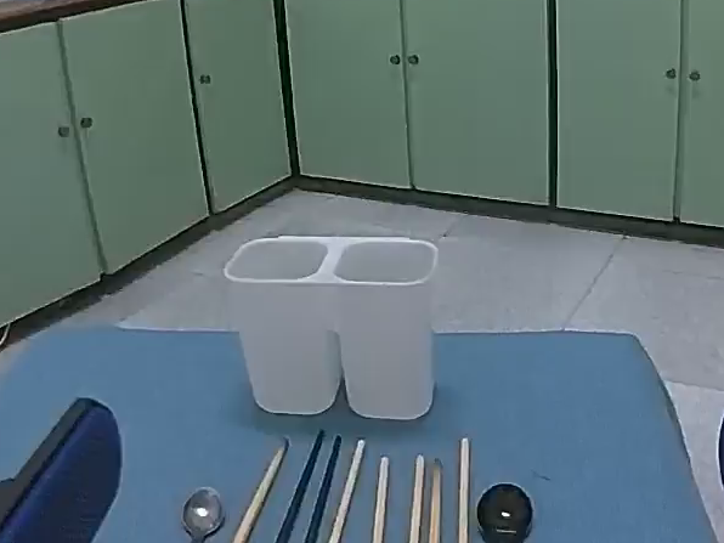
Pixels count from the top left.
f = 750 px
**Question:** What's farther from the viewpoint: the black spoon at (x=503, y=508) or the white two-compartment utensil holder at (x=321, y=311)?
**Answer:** The white two-compartment utensil holder is the more distant one.

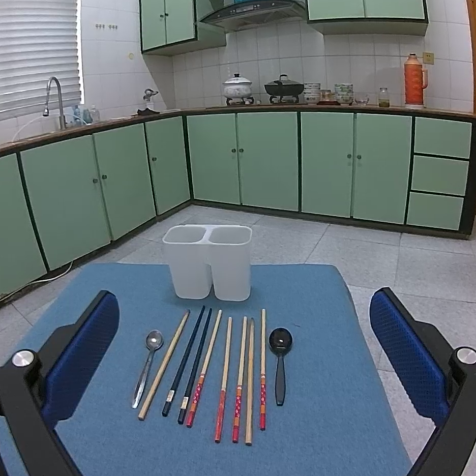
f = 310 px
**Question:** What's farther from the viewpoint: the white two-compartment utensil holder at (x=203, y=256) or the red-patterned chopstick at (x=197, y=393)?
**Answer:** The white two-compartment utensil holder is the more distant one.

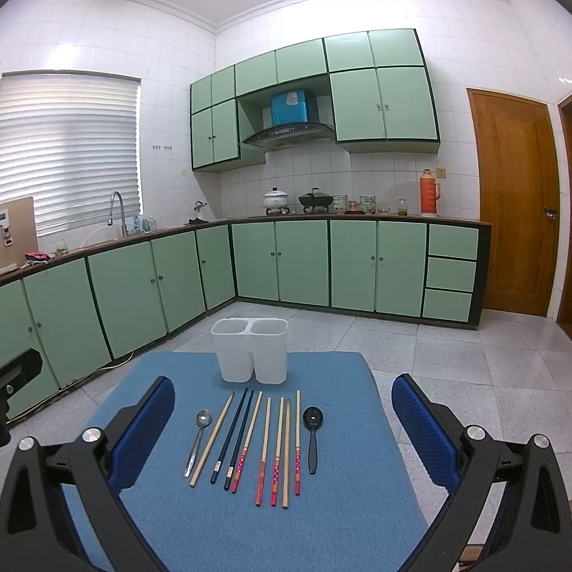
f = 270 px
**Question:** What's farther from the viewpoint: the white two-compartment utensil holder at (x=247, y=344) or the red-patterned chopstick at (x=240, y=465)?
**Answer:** The white two-compartment utensil holder is the more distant one.

